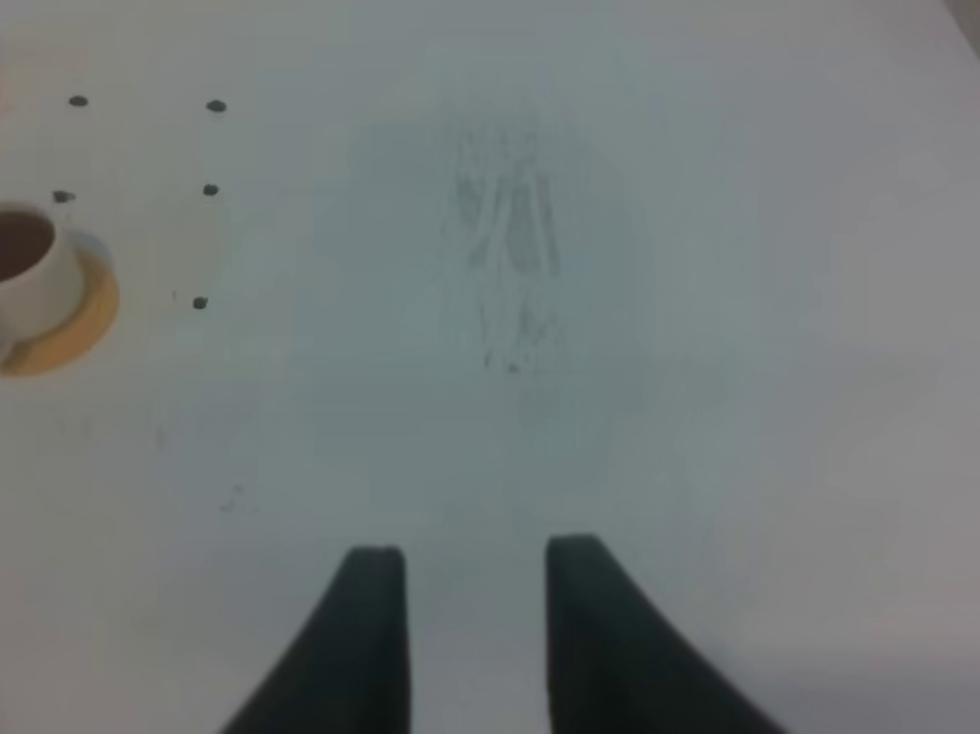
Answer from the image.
### How far in the gripper's pointing direction does the cup at (6,273) lie beyond the fingertips? Round it. Say it as you would aloud.
thirty-two centimetres

### How far is the beige coaster at (68,342) from where the fingertips are? Round it. Say it as you would aloud.
thirty-six centimetres

### Relative to my gripper, is the cup at (6,273) on the left or the right?
left

